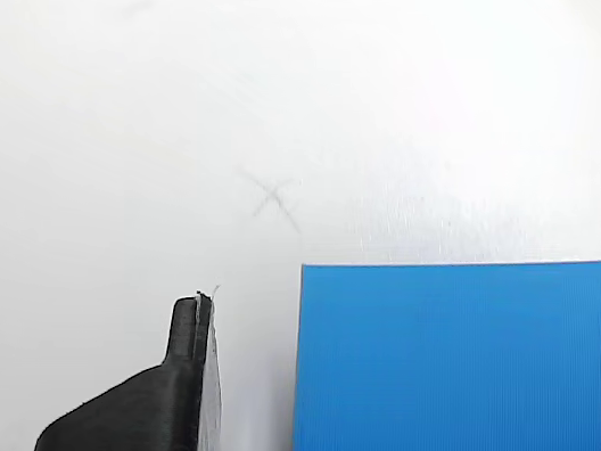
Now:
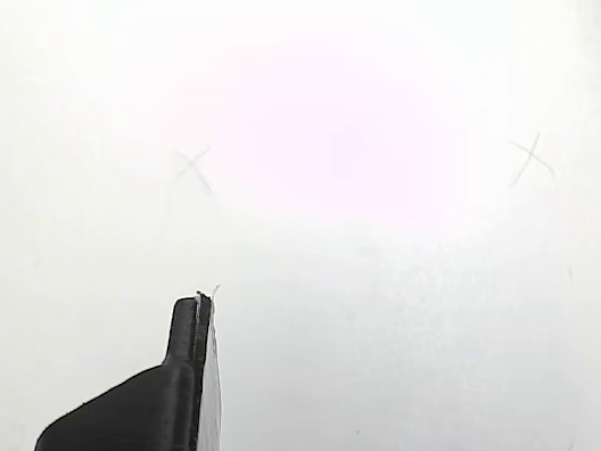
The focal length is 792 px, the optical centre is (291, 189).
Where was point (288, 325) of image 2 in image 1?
out of view
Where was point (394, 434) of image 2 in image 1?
out of view
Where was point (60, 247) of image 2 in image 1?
out of view
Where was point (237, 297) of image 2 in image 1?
out of view
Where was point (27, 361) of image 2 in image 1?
out of view
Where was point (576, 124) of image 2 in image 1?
out of view
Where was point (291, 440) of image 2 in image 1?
out of view
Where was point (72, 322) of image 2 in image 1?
out of view
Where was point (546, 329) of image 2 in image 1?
out of view
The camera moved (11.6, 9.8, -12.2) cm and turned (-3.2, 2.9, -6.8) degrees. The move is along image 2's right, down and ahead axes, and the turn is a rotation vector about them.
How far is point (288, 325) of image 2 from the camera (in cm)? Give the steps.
Match in image 1: out of view, so can't triangulate
Depth ≈ 21.9 cm
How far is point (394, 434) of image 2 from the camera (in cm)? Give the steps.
Match in image 1: out of view, so can't triangulate
Depth ≈ 20.7 cm
